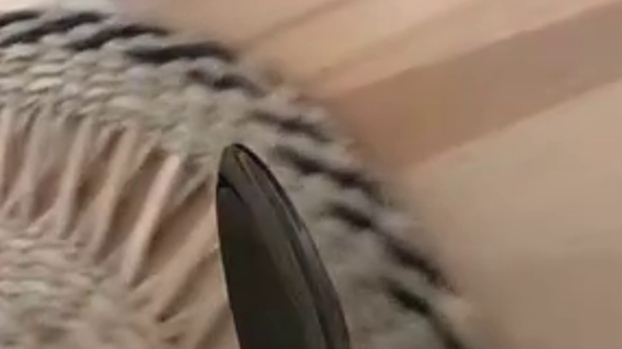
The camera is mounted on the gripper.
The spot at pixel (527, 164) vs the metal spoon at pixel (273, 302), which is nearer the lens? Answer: the metal spoon at pixel (273, 302)
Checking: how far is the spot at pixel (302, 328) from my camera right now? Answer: ~11.3 cm
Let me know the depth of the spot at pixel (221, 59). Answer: ~18.1 cm
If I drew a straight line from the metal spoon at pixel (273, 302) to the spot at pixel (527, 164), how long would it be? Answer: ~5.9 cm
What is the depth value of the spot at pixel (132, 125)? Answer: ~19.0 cm
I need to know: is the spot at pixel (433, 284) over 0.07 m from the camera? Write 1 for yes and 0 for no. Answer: 1
